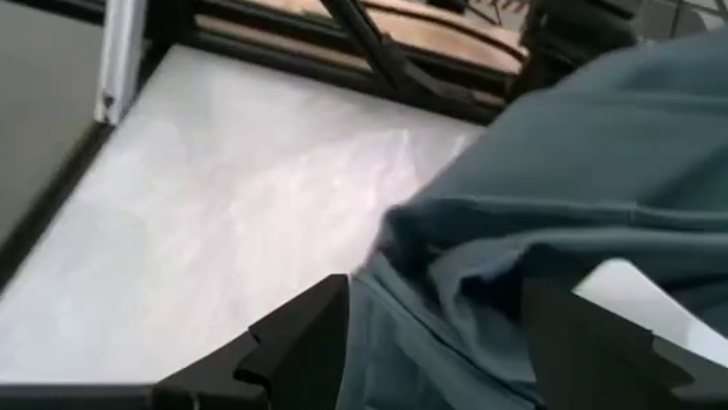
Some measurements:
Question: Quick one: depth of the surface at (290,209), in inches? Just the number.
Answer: 14.7

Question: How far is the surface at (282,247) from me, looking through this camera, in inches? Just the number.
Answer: 13.9

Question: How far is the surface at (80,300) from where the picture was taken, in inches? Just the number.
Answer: 12.3

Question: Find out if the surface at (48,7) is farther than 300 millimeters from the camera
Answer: Yes

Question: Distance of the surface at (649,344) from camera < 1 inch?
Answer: No

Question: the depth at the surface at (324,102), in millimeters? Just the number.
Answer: 443

